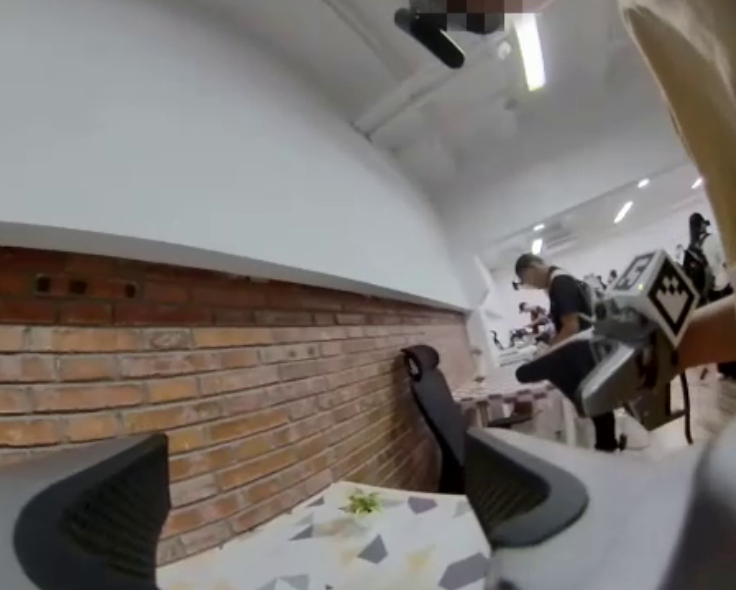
Question: Estimate the camera's range to the point at 450,207.
(A) 3.030 meters
(B) 2.129 meters
(C) 1.496 meters
(D) 1.052 meters
Answer: (A) 3.030 meters

Question: camera to the point at 239,267 distance pls
(A) 0.582 meters
(B) 0.351 meters
Answer: (A) 0.582 meters

Question: distance from camera to the point at 309,247?
(A) 0.373 meters
(B) 0.768 meters
(C) 0.181 meters
Answer: (B) 0.768 meters

Question: Is the point at 289,168 nearer the camera than the point at 516,234, or is it the reverse?
(A) the point at 516,234
(B) the point at 289,168
Answer: (B) the point at 289,168

